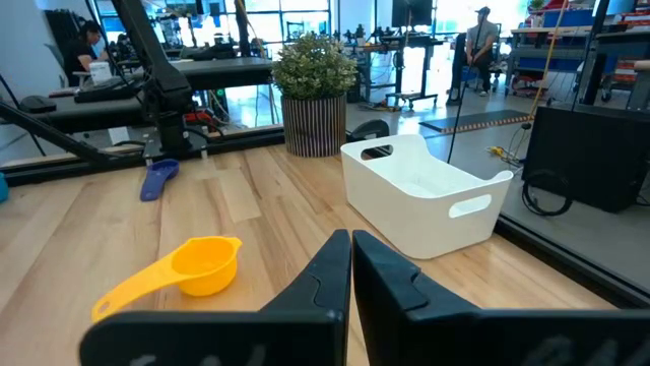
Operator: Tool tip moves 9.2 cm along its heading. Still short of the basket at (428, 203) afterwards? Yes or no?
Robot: Yes
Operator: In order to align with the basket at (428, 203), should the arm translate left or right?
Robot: Right
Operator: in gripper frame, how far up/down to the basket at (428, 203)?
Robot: Down by 8.0 cm
